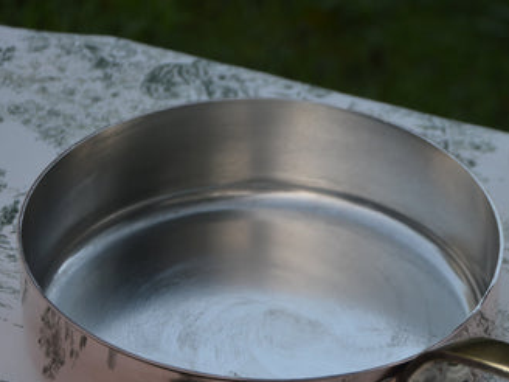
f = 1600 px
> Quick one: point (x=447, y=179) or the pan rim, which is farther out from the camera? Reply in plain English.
As for the pan rim and point (x=447, y=179), the farther away is point (x=447, y=179).
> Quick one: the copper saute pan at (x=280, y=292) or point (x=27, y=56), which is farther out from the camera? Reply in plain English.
As for point (x=27, y=56) and the copper saute pan at (x=280, y=292), the farther away is point (x=27, y=56).
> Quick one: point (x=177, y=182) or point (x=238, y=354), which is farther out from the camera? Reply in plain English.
As for point (x=238, y=354) and point (x=177, y=182), the farther away is point (x=177, y=182).
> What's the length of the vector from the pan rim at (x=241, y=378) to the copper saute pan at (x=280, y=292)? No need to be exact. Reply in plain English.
From the pan rim at (x=241, y=378) to the copper saute pan at (x=280, y=292) it is 0.15 m.
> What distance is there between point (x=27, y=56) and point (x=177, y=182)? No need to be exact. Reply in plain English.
The real-world distance between point (x=27, y=56) and point (x=177, y=182) is approximately 0.14 m.
